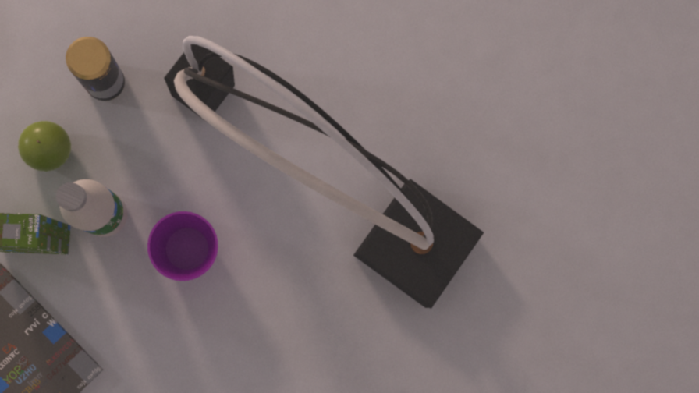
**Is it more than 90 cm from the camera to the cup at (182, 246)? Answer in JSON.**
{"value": true}

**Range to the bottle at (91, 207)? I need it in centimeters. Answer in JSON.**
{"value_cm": 105.2}

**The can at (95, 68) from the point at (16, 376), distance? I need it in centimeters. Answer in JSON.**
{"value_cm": 40.9}

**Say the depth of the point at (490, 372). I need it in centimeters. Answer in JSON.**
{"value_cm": 125.7}

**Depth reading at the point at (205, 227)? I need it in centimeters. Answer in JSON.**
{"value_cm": 118.5}

